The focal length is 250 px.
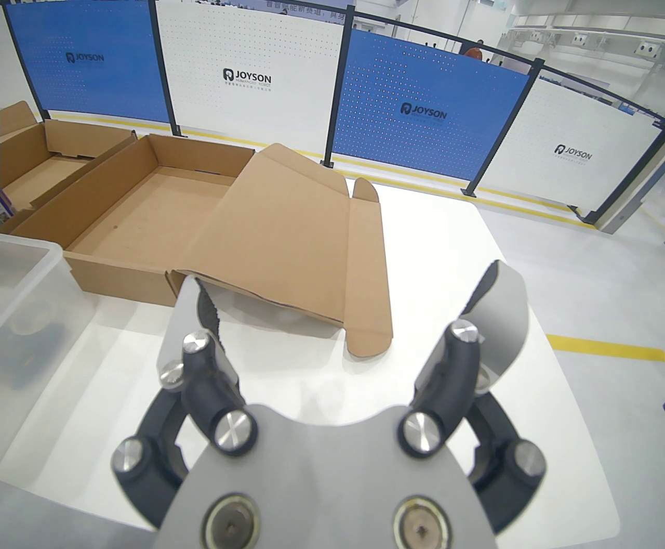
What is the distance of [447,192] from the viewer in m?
2.356

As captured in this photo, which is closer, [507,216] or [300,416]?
[300,416]

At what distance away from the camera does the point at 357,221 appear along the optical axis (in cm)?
46.6

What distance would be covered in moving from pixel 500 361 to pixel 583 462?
33.0 centimetres

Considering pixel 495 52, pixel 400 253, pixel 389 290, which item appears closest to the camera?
pixel 389 290

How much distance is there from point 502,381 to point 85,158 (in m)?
0.815

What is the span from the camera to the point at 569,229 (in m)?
2.179

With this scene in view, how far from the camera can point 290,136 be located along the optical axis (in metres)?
2.321

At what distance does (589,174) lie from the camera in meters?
2.163

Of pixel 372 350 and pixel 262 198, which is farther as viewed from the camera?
pixel 262 198

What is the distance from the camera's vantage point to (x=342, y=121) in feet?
7.118

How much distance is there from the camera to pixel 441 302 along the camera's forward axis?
1.206 ft

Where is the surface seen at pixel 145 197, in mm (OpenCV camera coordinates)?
(-330, -113, 423)

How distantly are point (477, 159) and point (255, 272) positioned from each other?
260.1cm

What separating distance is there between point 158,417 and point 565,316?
1940 mm

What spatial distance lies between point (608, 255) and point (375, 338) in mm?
2845

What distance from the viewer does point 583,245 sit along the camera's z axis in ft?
6.604

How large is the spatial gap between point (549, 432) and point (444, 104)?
2.359 m

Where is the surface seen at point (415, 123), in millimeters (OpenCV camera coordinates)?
(705, -1186, 2111)

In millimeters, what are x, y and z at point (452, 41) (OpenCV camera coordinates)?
(914, -1698, 1815)

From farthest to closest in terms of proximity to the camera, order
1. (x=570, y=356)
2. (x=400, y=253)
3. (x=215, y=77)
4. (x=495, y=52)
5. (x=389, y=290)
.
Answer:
(x=215, y=77) > (x=495, y=52) > (x=570, y=356) > (x=400, y=253) > (x=389, y=290)

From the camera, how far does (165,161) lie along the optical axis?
488 mm

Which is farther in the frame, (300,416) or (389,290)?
(389,290)
